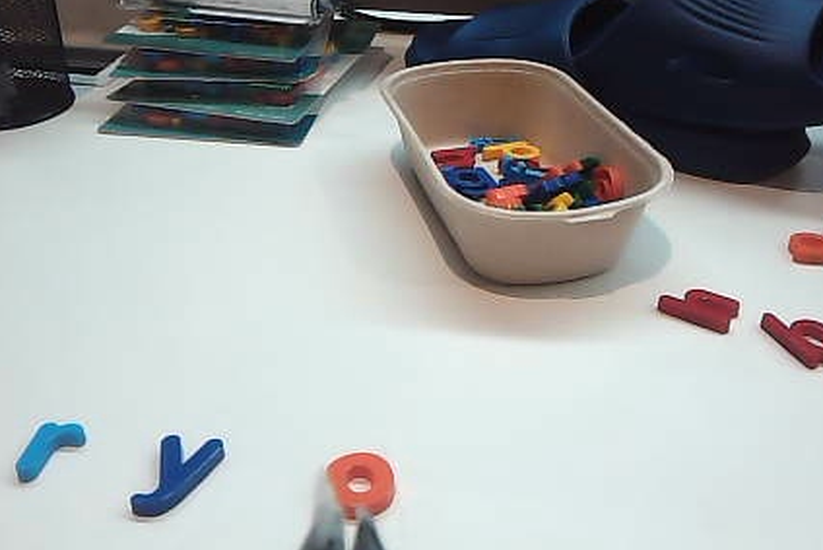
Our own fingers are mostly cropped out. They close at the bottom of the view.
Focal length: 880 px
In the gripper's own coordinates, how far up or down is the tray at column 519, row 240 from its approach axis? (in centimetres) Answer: It's 13.9 cm down in the gripper's frame.
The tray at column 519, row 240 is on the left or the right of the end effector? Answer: Hmm, right.
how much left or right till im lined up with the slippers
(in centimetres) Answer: About 16.5 cm to the right.
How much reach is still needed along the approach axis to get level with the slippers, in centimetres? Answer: About 39.6 cm along the axis.
